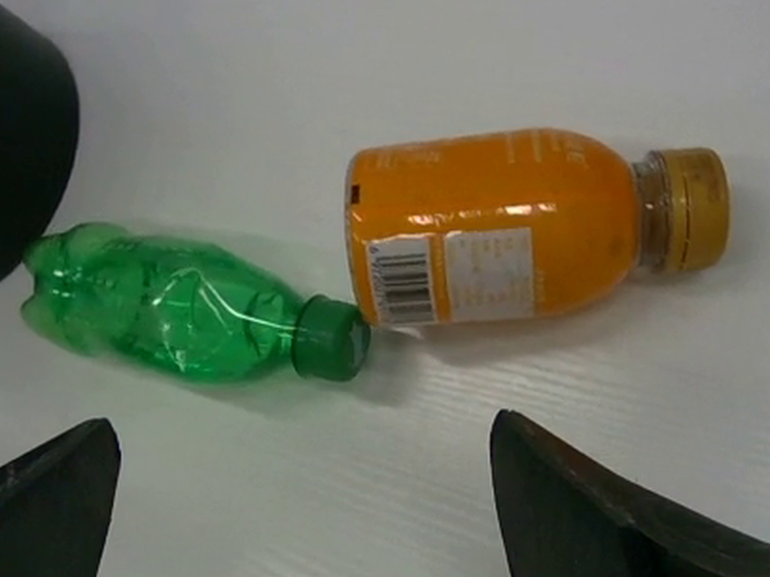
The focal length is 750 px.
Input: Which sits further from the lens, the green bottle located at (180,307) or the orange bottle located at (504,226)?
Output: The green bottle
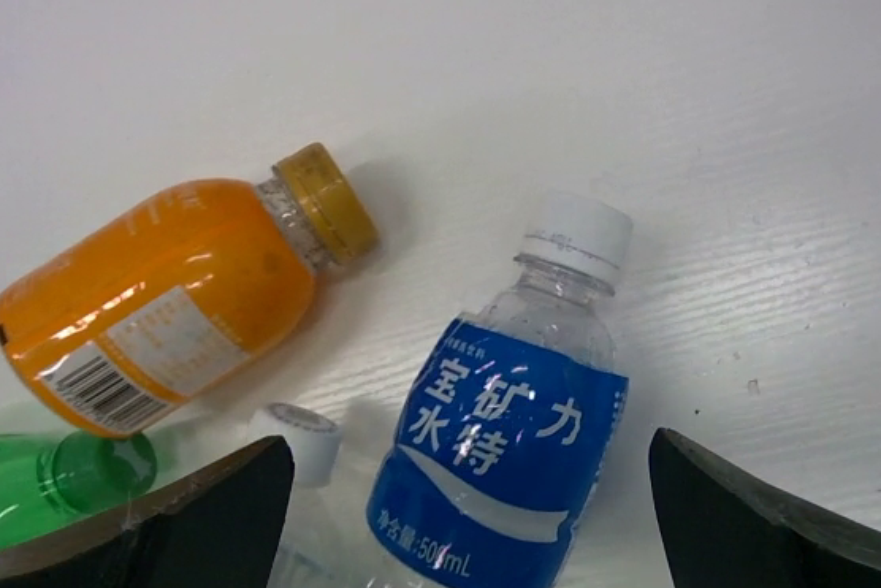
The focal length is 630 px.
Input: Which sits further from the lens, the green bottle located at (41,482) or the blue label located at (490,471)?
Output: The green bottle
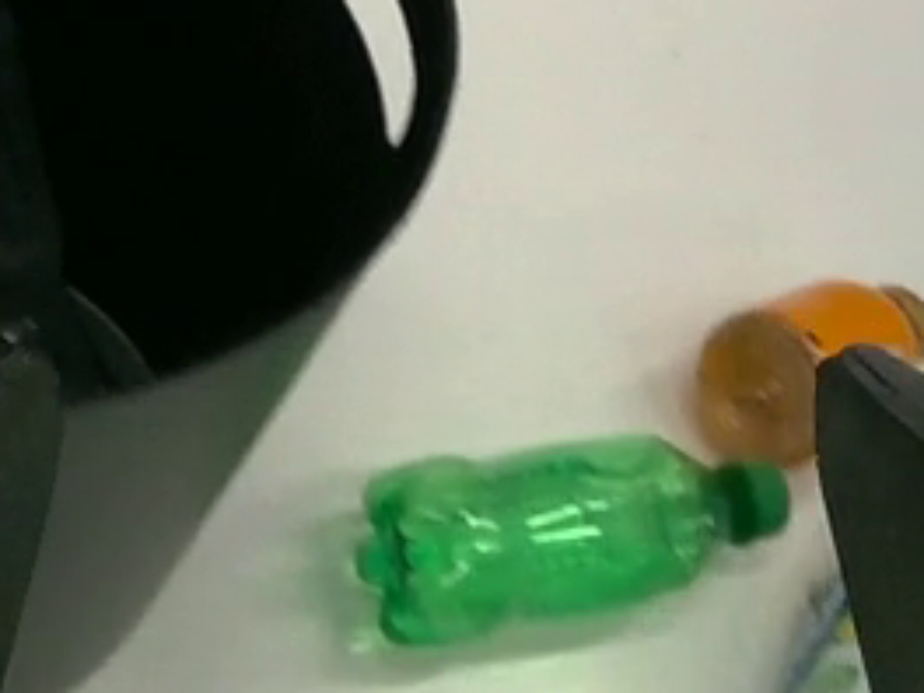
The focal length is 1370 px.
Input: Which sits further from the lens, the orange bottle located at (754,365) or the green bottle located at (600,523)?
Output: The orange bottle
